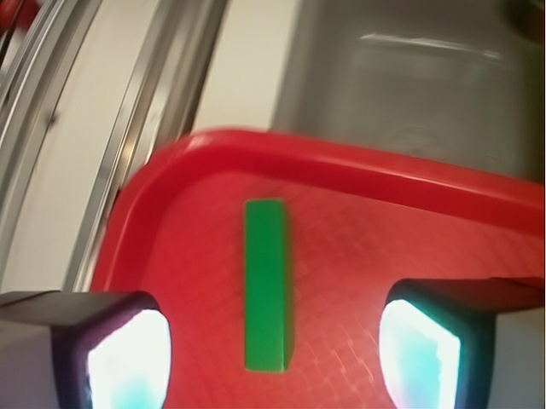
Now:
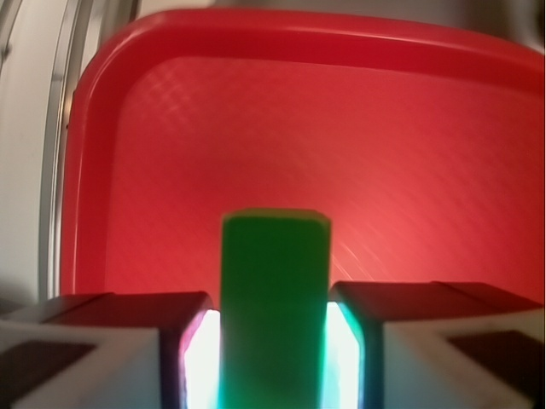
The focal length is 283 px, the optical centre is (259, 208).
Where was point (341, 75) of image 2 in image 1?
[431, 235]
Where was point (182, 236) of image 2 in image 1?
[217, 382]
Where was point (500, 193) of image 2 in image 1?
out of view
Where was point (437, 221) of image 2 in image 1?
out of view
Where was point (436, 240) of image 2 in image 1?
out of view
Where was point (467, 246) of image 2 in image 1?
out of view
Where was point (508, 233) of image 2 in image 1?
out of view
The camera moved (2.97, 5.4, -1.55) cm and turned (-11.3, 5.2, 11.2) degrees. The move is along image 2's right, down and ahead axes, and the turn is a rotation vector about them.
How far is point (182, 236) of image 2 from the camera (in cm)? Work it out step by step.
In image 1: (217, 382)
Lens distortion: small
With the camera's turn undone = (217, 382) rotated by (11.3, -5.2, -11.2) degrees = (223, 321)
Parallax in y = 321 - 236 = 85 px
Pixels from centre = 321 - 208 = 113 px
Depth = (focal length * move down - pixels from centre * move ahead) / parallax = (283 * 5.4 - 113 * (-1.55)) / 85 = (1528.2 - (-175.15)) / 85 = 1703.35 / 85 = 20.0 cm
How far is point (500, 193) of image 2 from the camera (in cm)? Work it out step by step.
In image 1: out of view, so can't triangulate
Estimated depth: about 18.2 cm
